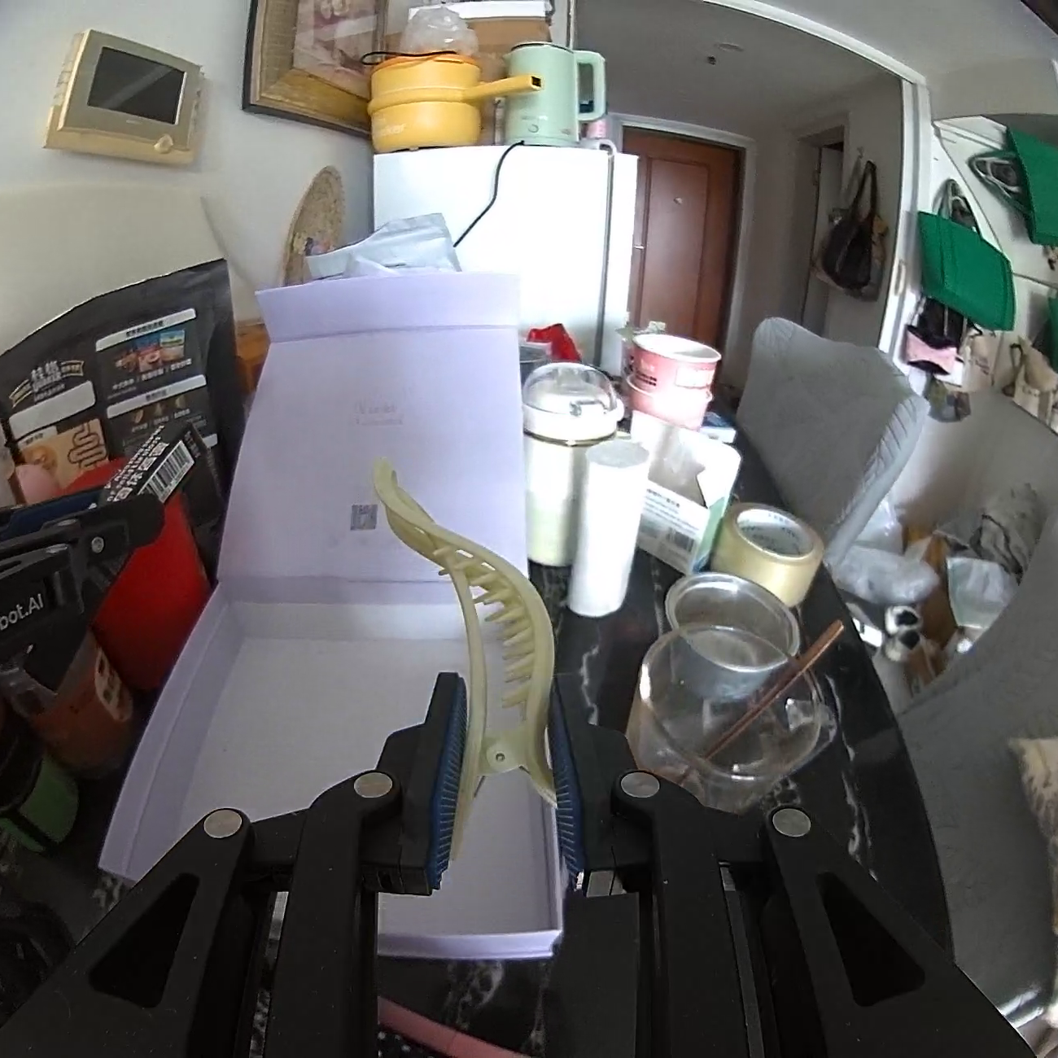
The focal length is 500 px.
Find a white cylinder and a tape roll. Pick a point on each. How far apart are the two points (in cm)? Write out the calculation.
White cylinder: at (614, 487), depth ≈ 32.7 cm
Tape roll: at (767, 556), depth ≈ 38.1 cm
Offset in the image plane ≈ 15.5 cm
Depth offset = 38.1 − 32.7 = 5.4 cm
Total distance = √(offset in the image plane² + depth offset²) = √(15.5² + 5.4²) = 16.4 cm
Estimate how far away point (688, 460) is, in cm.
41.3
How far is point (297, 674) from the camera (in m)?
0.326
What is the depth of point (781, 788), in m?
0.261
